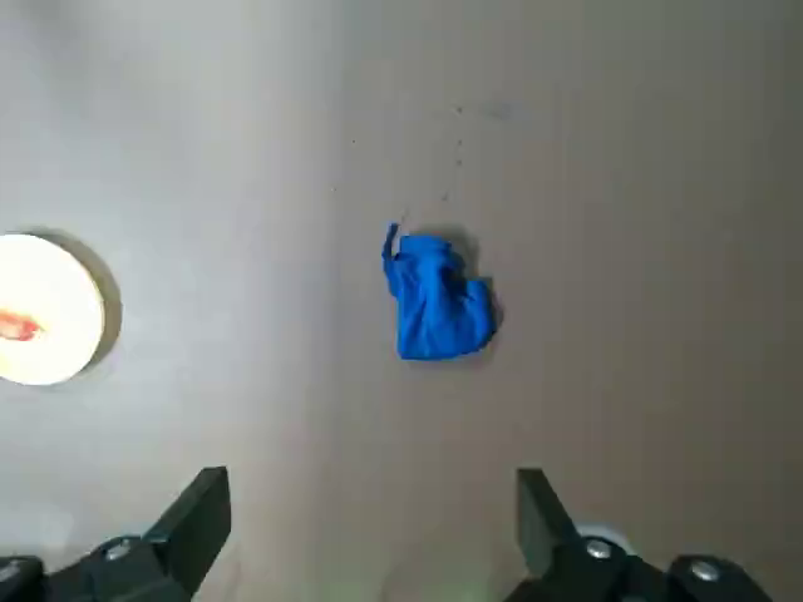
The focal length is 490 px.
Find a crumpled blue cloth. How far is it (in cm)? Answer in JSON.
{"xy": [437, 299], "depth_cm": 53.5}
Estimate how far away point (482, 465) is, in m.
0.607
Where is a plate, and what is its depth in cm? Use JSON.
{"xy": [52, 315], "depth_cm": 59.3}
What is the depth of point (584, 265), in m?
0.560
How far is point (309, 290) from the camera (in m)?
0.579
